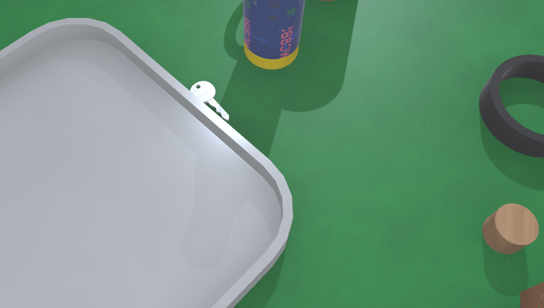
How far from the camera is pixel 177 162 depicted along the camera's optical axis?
1.347ft

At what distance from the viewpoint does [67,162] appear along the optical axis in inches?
16.01

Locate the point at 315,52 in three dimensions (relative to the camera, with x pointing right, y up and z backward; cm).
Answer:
(4.1, 9.5, -47.1)

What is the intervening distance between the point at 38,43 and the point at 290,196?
265 millimetres

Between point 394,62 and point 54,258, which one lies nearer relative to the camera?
point 54,258

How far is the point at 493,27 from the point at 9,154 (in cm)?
45.6

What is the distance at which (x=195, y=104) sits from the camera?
41.3cm

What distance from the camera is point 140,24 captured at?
47.9 centimetres

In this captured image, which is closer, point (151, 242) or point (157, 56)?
point (151, 242)

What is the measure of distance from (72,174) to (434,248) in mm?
291

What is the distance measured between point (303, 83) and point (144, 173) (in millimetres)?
162

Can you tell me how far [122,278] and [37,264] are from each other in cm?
6.3

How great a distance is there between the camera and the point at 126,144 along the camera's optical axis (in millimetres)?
416

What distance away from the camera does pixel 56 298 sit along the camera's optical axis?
35.8cm

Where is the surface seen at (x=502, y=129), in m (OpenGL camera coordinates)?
(0.195, 0.020, -0.425)

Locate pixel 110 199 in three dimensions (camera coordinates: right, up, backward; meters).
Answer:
(-0.127, -0.036, -0.394)

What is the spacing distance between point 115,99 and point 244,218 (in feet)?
0.52

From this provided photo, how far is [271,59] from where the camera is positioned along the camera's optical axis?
44.8cm

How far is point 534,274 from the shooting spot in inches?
15.08

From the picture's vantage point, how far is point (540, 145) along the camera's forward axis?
1.357ft
